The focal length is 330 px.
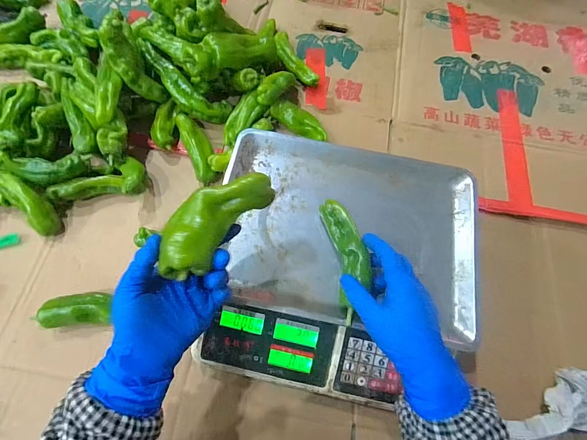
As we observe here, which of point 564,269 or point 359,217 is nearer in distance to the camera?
point 359,217

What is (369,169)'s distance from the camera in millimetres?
469

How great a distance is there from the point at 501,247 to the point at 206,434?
52.4 centimetres

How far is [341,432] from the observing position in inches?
16.78

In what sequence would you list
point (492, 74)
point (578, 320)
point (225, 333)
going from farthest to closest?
point (492, 74)
point (578, 320)
point (225, 333)

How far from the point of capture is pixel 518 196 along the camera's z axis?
0.575 metres

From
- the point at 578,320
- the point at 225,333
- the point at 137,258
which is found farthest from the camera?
the point at 578,320

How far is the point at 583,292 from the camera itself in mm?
526

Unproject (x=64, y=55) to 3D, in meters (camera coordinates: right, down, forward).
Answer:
(-0.429, -0.309, 0.603)

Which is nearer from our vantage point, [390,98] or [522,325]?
[522,325]

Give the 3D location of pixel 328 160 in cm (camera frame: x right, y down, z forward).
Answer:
(5.0, -8.5, 46.7)

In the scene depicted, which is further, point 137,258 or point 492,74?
point 492,74

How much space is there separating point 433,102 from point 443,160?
0.432 feet

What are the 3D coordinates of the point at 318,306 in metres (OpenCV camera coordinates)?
(0.030, 0.102, 0.387)

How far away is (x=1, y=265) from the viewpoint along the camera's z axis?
1.586 ft

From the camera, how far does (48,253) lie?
0.496m

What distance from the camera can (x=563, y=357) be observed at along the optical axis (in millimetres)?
495

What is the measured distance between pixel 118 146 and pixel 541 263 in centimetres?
71.3

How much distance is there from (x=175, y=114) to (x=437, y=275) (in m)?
0.498

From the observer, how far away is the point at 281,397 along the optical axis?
43.4 centimetres

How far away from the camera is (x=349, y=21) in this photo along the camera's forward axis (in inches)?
28.32

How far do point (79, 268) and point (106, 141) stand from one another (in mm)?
200

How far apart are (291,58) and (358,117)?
6.68 inches
